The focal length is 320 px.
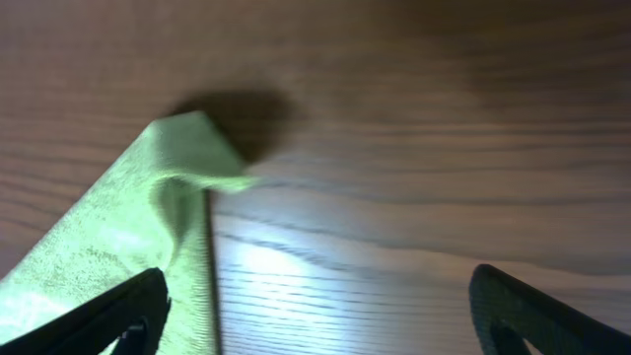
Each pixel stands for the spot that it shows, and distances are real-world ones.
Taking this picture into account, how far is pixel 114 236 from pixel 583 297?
27.5 cm

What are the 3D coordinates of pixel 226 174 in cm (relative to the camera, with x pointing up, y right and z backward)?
(0.1, -4.6, -17.0)

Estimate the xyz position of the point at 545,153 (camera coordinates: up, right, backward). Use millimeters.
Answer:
(11, 111, -151)

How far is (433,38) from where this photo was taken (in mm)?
152

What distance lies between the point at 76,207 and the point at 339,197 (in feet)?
0.586

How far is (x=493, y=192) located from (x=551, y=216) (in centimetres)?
3.0

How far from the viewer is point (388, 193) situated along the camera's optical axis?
0.558 feet

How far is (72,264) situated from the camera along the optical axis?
0.736ft

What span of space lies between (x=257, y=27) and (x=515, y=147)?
0.143m

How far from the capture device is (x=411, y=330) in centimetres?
18.3

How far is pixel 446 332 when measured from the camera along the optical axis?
17.9cm

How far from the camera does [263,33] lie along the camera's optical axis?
0.167 metres

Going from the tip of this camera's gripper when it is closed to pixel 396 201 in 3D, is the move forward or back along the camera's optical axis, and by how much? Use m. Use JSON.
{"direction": "forward", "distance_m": 0.075}

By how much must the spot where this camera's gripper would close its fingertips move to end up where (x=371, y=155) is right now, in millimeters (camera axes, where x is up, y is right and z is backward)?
(46, 31, -73)

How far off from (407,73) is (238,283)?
6.16 inches

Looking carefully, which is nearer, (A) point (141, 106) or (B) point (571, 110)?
(B) point (571, 110)

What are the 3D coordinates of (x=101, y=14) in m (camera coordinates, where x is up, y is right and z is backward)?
(0.094, -0.123, -0.184)

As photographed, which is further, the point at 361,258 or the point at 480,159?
the point at 361,258

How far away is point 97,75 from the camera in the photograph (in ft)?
0.630

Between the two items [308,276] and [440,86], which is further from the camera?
[308,276]

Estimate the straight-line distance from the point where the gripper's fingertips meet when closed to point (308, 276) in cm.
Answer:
9.8

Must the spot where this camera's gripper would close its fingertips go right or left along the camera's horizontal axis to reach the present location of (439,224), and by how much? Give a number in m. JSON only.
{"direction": "right", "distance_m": 0.067}

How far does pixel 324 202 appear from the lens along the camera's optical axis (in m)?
0.178

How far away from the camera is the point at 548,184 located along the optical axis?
0.153 m

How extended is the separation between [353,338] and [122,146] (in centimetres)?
18.4
